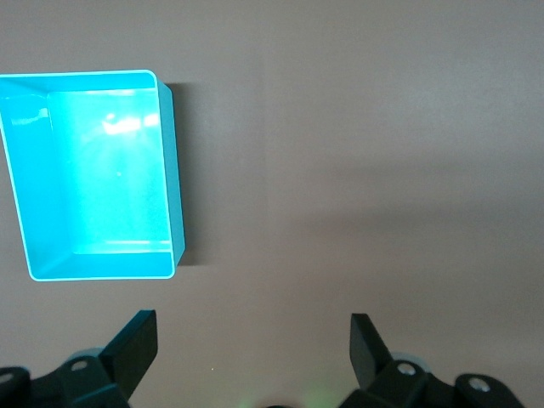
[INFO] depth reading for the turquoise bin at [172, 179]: 56 cm
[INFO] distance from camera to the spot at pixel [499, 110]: 57 cm
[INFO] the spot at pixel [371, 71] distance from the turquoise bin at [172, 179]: 38 cm
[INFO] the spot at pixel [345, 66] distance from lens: 56 cm
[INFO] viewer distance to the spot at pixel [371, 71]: 56 cm
